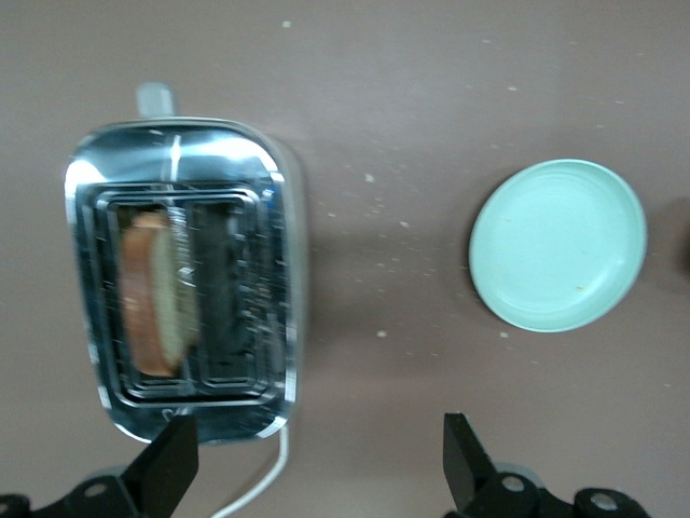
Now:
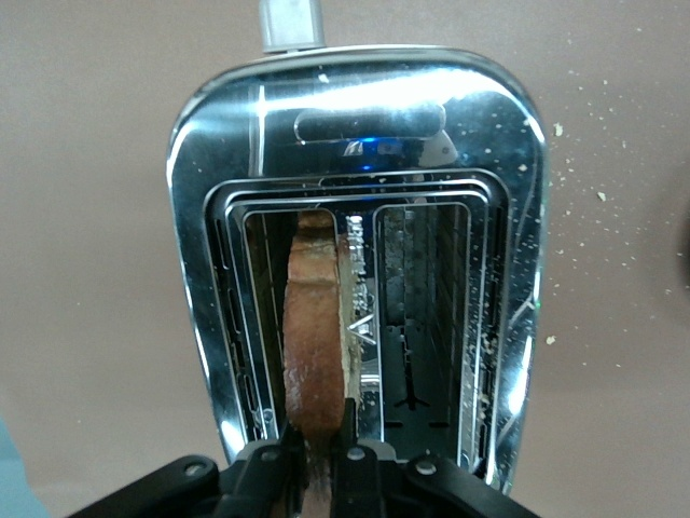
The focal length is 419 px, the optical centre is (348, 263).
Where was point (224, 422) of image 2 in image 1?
[94, 346]
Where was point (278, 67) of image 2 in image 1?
[134, 125]
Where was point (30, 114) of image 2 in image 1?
out of view
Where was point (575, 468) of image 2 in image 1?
[413, 447]
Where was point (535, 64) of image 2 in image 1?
[349, 136]
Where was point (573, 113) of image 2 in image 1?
[377, 169]
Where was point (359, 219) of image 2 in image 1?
[178, 209]
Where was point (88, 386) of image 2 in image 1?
[0, 379]
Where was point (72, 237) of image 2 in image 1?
[3, 247]
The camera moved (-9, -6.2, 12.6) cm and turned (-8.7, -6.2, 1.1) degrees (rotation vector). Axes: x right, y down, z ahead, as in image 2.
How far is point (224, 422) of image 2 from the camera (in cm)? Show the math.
Match in image 1: (94, 346)
Lens distortion: small
Without the rotation = (94, 346) rotated by (8.7, 6.2, -1.1) degrees = (157, 283)
Parallax in y = 283 − 422 = -139 px
Pixels from centre = 283 − 263 = 20 px
Depth = (focal length × move down − pixels from centre × move ahead) / parallax = (419 × (-6.2) − 20 × 12.6) / (-139) = (-2597.8 − 252) / (-139) = -2849.8 / (-139) = 20.5 cm
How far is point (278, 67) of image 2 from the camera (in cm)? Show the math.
Match in image 1: (134, 125)
Lens distortion: small
Without the rotation = (134, 125) rotated by (8.7, 6.2, -1.1) degrees = (174, 63)
Parallax in x = 174 − 278 = -104 px
Pixels from centre = 174 − 348 = -174 px
Depth = (focal length × move right − pixels from centre × move ahead) / parallax = (419 × (-9) − (-174) × 12.6) / (-104) = (-3771 − (-2192.4)) / (-104) = -1578.6 / (-104) = 15.2 cm
